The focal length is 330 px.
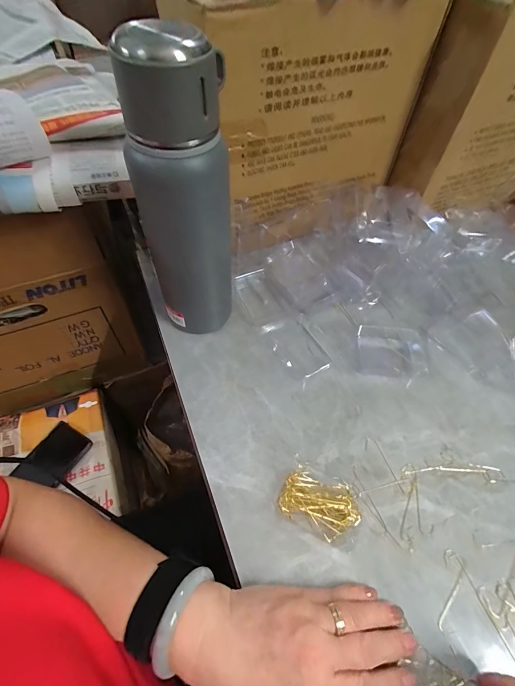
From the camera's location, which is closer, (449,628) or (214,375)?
(449,628)

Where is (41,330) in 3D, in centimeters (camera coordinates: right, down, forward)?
(-35.5, -2.0, 55.0)

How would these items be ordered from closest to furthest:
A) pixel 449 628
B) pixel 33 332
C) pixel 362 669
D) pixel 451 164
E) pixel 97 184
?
pixel 362 669 < pixel 449 628 < pixel 97 184 < pixel 451 164 < pixel 33 332

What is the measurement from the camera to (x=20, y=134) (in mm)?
288

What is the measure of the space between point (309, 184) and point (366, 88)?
120 mm

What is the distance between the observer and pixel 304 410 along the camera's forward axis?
369 millimetres

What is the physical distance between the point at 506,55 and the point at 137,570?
0.61 meters

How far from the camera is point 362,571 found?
0.935 ft

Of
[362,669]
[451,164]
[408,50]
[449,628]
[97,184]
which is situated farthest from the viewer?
[451,164]

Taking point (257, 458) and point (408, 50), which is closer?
point (257, 458)

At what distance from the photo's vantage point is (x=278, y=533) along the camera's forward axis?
0.30 metres

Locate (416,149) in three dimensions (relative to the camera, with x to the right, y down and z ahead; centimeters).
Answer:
(22.0, -26.8, 46.3)

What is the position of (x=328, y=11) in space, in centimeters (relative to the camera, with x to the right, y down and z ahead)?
(6.7, -31.4, 31.7)

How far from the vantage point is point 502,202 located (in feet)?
1.89

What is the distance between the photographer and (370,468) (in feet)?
1.10

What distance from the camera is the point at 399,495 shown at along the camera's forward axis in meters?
0.32

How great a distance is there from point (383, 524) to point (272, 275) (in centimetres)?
32.4

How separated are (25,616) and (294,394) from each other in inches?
10.82

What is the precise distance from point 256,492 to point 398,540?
13.4cm

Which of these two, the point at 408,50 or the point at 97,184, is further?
the point at 408,50

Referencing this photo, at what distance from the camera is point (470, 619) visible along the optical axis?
0.27 meters

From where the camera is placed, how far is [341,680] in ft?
0.75

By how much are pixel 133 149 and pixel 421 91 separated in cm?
39.1
